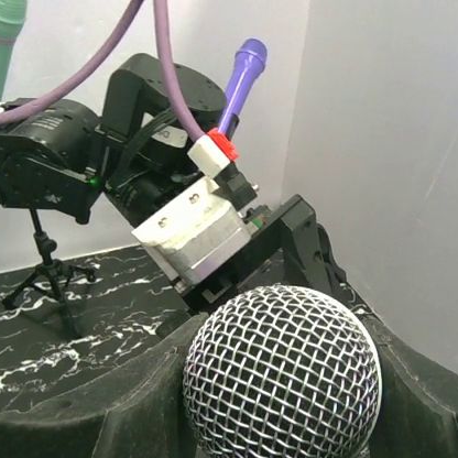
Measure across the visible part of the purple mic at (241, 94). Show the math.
Actual size ≈ 14.4 cm
Edges: (233, 127), (255, 39)
Size in the image = √((255 - 233)² + (127 - 39)²) = 91 px
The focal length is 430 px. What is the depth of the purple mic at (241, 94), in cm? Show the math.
Distance = focal length × actual size / size in the image = 430 × 14.4 / 91 = 68.0 cm
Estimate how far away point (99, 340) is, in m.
0.742
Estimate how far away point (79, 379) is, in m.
0.682
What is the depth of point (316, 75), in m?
0.891
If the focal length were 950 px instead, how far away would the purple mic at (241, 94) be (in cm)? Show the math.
Distance = focal length × actual size / size in the image = 950 × 14.4 / 91 = 150.3 cm
